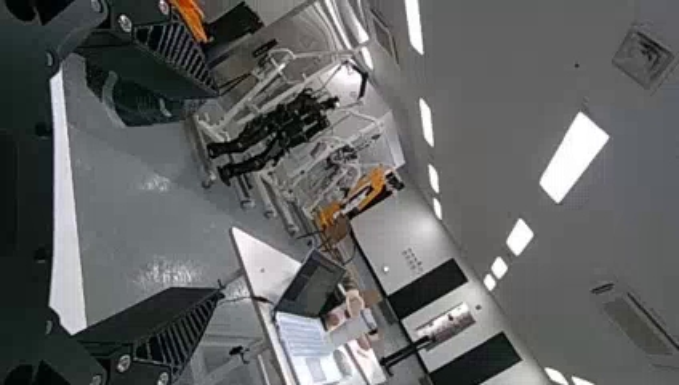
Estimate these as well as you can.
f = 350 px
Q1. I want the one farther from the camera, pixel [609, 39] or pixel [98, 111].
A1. pixel [98, 111]

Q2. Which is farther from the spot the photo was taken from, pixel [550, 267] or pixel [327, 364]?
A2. pixel [550, 267]

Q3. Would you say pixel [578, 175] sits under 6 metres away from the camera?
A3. yes

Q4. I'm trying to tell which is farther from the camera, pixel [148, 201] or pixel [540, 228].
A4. pixel [540, 228]

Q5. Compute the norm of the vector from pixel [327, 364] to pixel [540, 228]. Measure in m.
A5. 3.84

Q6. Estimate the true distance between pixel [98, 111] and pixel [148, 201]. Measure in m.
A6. 0.72

